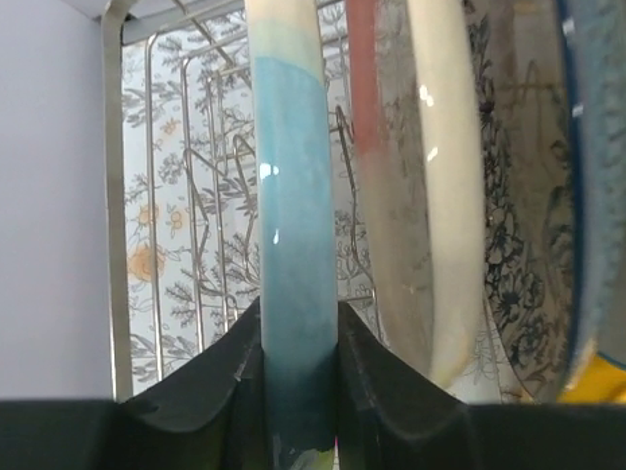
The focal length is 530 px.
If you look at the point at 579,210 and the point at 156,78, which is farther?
the point at 156,78

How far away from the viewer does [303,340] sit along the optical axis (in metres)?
0.105

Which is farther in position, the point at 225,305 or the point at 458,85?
the point at 225,305

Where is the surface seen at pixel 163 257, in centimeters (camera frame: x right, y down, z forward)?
(-11.3, 1.7, 40.0)

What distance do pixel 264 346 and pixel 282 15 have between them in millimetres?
66

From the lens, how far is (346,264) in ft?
1.125

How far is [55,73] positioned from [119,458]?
0.464m

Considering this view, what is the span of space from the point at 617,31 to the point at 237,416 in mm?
106

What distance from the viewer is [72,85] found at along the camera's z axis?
1.448 feet

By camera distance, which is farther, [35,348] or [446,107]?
[35,348]

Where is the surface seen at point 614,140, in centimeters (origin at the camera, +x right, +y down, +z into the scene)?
(6.2, -1.9, 10.9)

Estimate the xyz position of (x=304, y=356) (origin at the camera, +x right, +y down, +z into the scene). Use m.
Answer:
(-0.002, 0.024, 0.105)

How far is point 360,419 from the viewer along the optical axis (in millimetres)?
67

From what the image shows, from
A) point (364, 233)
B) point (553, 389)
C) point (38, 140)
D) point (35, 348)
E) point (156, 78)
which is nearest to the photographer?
point (553, 389)

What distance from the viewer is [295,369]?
10.5 cm

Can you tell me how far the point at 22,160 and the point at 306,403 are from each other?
14.33 inches

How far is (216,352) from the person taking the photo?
10.0 cm

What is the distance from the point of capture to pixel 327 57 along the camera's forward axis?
371 mm

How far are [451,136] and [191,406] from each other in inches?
3.41

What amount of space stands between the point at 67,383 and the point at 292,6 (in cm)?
37.6

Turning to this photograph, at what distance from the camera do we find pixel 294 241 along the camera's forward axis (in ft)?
0.339

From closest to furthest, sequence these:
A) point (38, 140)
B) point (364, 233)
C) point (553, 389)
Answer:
point (553, 389) < point (364, 233) < point (38, 140)

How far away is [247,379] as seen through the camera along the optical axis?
88 mm
